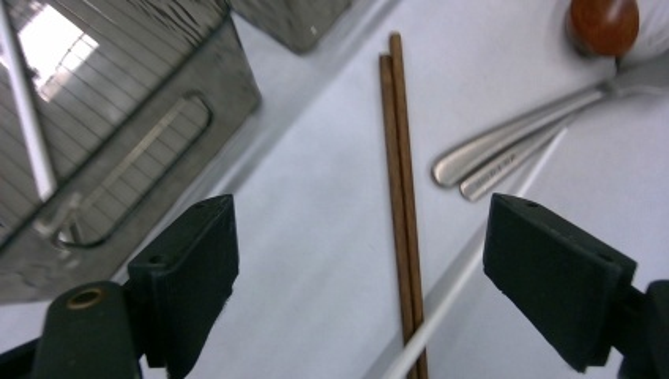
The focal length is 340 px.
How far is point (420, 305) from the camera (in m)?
0.18
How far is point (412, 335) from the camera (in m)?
0.18
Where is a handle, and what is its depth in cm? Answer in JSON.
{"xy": [480, 149], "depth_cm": 20.1}
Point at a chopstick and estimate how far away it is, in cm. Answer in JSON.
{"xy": [392, 62], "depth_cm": 21.3}
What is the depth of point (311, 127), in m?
0.21
